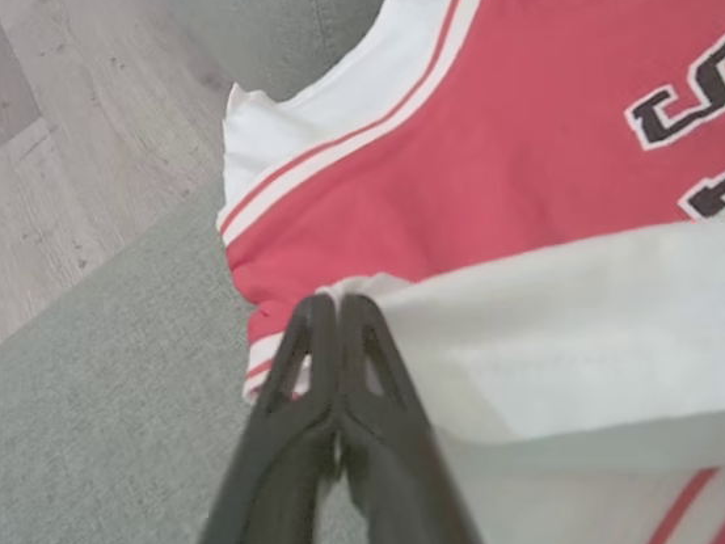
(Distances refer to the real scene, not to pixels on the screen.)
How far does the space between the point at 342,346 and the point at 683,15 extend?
20.4 cm

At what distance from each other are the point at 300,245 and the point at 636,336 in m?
0.136

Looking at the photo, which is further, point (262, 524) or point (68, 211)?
point (68, 211)

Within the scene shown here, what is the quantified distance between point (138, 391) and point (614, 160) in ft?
0.597

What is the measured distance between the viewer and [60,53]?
1.048m

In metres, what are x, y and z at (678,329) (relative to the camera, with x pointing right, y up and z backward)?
(0.054, -0.010, -0.111)

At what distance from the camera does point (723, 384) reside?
108 mm

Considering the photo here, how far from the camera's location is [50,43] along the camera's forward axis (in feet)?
3.511

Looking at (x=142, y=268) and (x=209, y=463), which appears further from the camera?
(x=142, y=268)

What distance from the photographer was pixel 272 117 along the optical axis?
29.2 cm

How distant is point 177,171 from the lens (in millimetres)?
828

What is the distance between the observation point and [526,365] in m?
0.116

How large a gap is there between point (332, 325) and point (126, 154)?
2.829ft

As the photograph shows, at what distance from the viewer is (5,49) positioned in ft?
3.652

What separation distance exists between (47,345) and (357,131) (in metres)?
0.163

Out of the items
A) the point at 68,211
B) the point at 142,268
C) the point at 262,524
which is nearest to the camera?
the point at 262,524

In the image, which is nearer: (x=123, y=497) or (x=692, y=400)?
(x=692, y=400)

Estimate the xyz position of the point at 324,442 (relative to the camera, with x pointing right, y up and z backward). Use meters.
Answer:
(-0.005, -0.021, -0.079)

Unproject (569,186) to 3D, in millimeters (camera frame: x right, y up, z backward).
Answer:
(65, 27, -204)

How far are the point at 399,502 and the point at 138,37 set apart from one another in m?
1.074

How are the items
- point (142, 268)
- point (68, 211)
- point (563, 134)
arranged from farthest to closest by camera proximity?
point (68, 211)
point (142, 268)
point (563, 134)

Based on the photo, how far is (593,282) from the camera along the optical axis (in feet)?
0.381

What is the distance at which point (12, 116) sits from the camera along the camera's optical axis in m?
1.005
